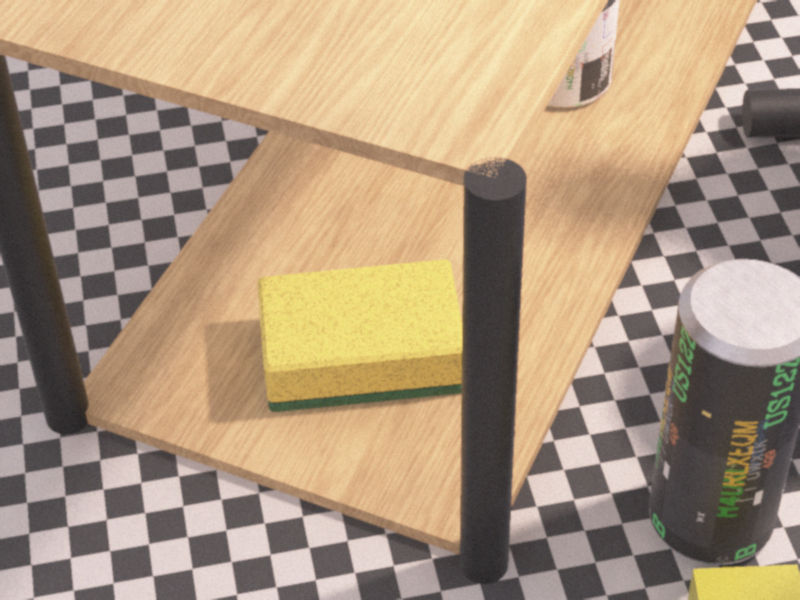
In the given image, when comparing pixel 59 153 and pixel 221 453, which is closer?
pixel 221 453

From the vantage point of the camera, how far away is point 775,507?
27.05 inches

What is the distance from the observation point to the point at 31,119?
35.69 inches

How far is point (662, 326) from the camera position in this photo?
2.611 feet

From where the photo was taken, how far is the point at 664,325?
2.612 feet

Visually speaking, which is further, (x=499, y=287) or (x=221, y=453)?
(x=221, y=453)

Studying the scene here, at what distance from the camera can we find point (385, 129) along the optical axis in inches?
22.23

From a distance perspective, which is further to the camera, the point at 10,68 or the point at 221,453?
the point at 10,68

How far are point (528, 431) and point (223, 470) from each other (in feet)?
0.443

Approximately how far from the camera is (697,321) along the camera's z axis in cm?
61.7

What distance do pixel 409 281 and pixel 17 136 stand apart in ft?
0.668

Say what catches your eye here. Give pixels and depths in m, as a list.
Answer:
- sponge (360, 335): 0.745 m

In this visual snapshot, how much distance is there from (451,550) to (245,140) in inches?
11.07

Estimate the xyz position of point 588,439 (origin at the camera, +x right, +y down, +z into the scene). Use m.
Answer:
(0.084, 0.062, 0.751)

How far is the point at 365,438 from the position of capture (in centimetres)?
74.4

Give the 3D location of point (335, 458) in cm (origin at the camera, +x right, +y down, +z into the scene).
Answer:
(-2.8, 6.9, 73.7)

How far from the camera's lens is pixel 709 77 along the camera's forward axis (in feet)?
2.977

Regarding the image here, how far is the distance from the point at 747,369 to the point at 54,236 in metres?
0.383
